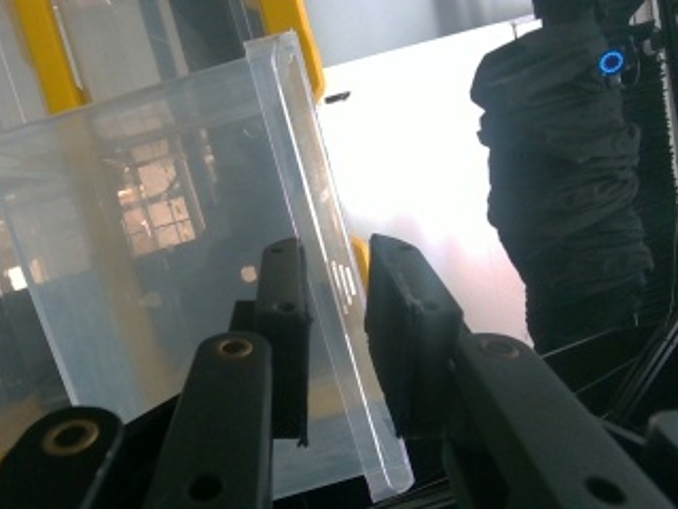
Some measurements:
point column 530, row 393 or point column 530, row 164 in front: Point column 530, row 393.
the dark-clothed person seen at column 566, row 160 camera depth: 146 cm.
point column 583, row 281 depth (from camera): 154 cm.
